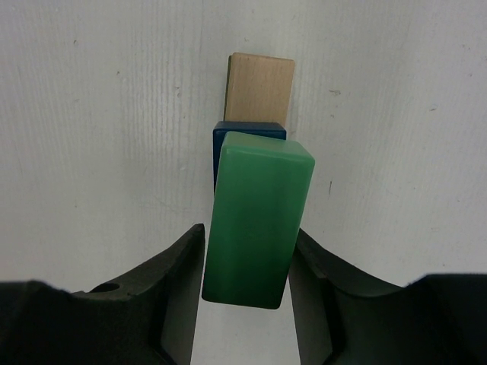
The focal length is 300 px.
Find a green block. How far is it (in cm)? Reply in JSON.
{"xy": [264, 172], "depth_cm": 9.2}
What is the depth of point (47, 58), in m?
0.172
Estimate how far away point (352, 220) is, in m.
0.209
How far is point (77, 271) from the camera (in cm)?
21.8
